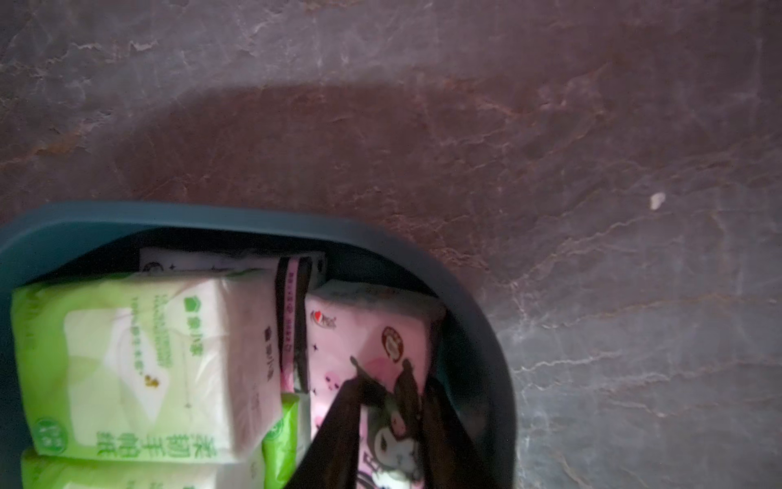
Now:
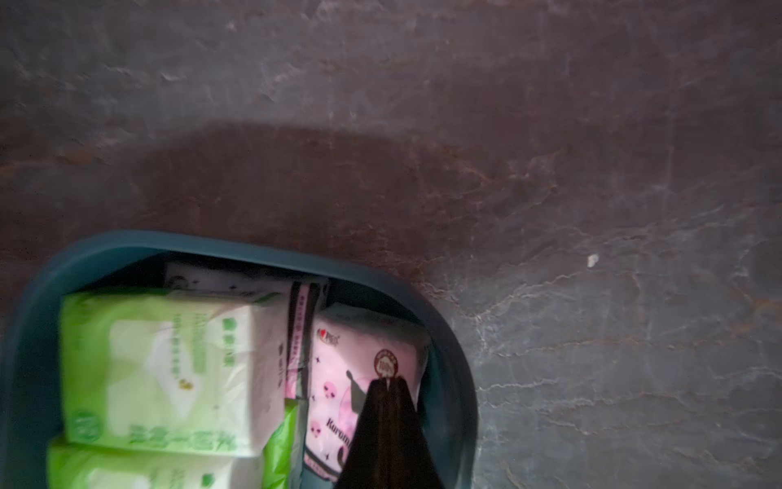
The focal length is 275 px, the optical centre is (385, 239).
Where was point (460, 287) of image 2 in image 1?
[489, 249]
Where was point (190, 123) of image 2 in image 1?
[167, 94]
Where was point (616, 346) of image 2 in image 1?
[696, 305]
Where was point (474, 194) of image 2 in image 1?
[498, 135]
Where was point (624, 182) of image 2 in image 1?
[695, 95]
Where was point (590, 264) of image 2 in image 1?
[655, 206]
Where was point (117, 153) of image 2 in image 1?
[97, 139]
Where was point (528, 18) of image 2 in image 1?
out of view
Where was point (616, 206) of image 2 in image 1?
[685, 128]
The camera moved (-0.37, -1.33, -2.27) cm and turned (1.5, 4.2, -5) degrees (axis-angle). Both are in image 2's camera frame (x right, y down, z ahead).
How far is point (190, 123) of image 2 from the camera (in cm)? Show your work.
Match in image 1: (167, 94)
Lens distortion: small, but non-square pixels can throw off triangulation
Depth by eye ≈ 15.5 cm
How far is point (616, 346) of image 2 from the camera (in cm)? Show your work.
Match in image 1: (696, 305)
Lens distortion: small
With the camera's turn undone = (696, 305) rotated by (-1.5, -4.2, 5) degrees = (649, 332)
Parallax in x = 649 - 616 = 33 px
Pixels from centre = 649 - 385 = 264 px
Depth = (focal length * move right - pixels from centre * move ahead) / parallax = (275 * (-0.37) - 264 * (-2.27)) / 33 = (-101.75 - (-599.28)) / 33 = 497.53 / 33 = 15.1 cm
